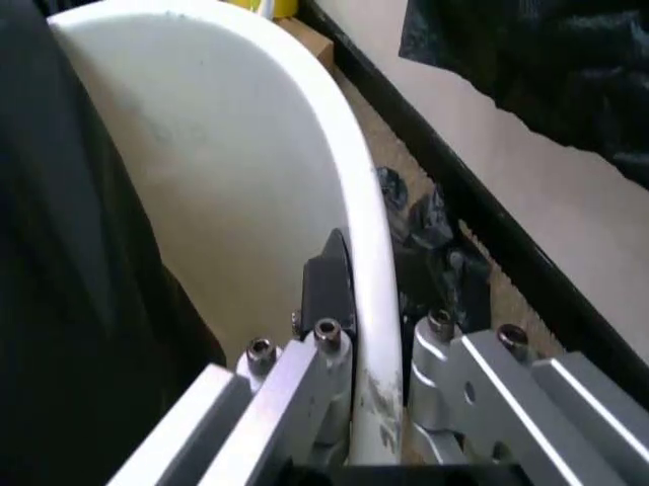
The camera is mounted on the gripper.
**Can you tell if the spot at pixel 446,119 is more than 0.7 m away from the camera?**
No

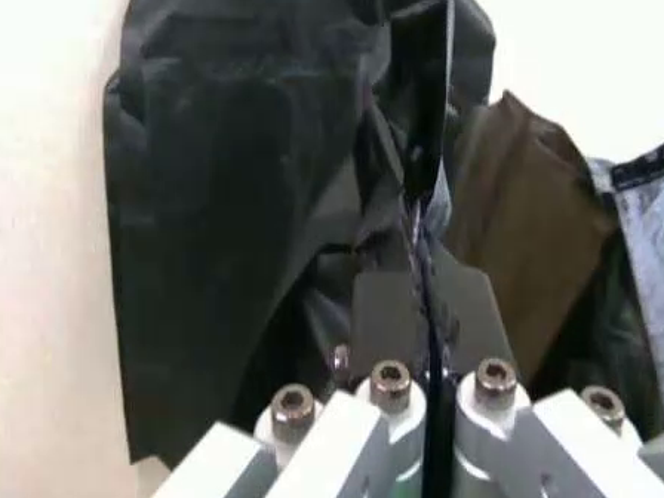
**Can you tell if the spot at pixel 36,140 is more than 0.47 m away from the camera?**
No

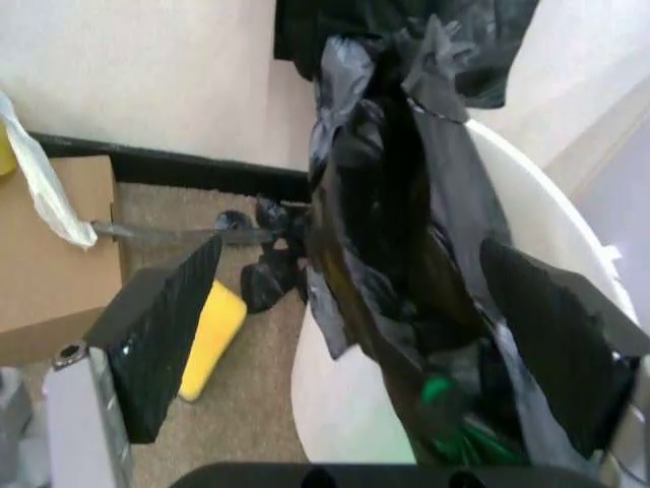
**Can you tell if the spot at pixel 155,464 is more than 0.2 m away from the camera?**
Yes

